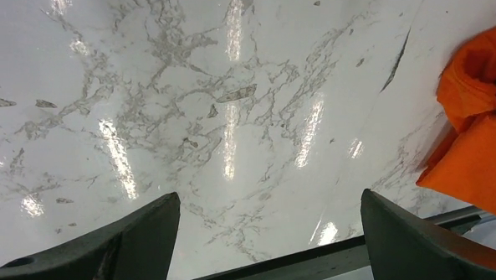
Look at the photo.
finger-to-marble at pixel (257, 85) gap: 3.5 inches
